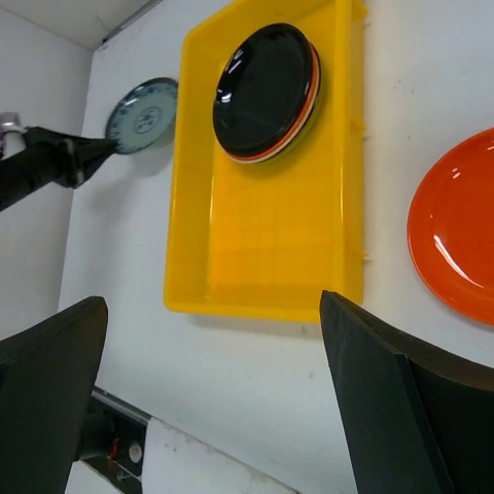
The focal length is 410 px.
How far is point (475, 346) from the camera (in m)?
0.307
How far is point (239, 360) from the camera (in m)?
0.477
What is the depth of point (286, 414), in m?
0.420
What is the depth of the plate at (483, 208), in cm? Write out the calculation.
Actual size ~ 14.3 cm
Edges: (481, 133), (481, 321)
Apparent size = 321 - 133 = 188 px
Depth = focal length * actual size / apparent size = 410 * 14.3 / 188 = 31.2 cm
